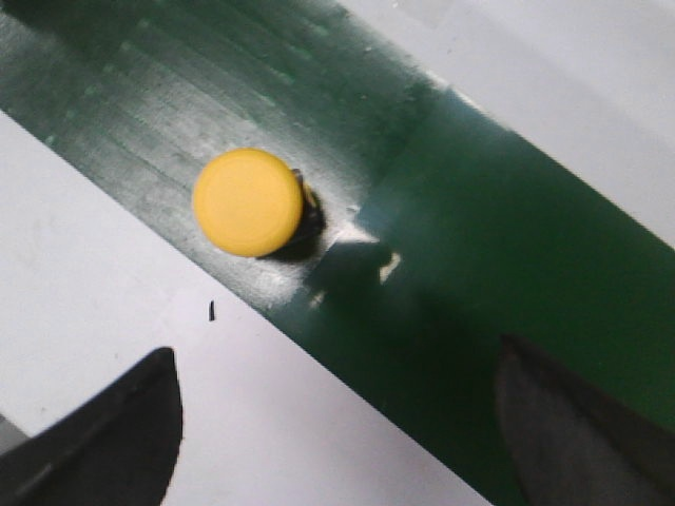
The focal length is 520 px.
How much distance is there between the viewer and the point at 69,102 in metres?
0.254

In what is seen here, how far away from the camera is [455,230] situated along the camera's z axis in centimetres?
24.4

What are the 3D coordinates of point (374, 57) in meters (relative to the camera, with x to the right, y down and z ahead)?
(0.020, -0.088, 0.250)

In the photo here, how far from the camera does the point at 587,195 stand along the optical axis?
0.791ft

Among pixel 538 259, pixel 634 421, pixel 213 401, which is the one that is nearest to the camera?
pixel 634 421

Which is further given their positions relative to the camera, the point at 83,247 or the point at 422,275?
the point at 83,247

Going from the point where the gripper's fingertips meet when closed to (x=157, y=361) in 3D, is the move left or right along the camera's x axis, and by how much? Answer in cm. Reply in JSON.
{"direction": "left", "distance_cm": 3.8}

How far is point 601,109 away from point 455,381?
18.9 cm

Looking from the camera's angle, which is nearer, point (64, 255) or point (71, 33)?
point (71, 33)

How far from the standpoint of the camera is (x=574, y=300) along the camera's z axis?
241 mm

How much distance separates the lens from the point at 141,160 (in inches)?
9.92

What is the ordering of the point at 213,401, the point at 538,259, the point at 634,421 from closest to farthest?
1. the point at 634,421
2. the point at 538,259
3. the point at 213,401

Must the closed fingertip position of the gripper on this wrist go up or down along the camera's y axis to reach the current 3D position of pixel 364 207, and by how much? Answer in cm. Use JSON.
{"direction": "up", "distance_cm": 4.8}

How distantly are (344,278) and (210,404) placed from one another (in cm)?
13.4

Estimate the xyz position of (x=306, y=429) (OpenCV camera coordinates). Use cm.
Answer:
(-1.7, 11.4, 31.4)

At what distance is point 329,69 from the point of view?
0.823ft

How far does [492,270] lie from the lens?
0.242 m

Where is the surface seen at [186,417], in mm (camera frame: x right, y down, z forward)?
(-90, 108, 317)

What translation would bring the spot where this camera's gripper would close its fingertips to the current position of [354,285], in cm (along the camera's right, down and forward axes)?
(0.7, -1.1, 12.9)

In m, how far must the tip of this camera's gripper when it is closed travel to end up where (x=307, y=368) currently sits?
0.204

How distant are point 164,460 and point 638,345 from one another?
22.0cm

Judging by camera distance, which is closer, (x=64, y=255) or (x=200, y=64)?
(x=200, y=64)

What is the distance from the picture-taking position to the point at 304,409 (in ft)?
1.031

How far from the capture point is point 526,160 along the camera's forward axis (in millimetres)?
243

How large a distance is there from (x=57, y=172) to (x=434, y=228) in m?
0.236

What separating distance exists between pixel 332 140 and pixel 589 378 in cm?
16.2

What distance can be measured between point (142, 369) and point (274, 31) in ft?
0.651
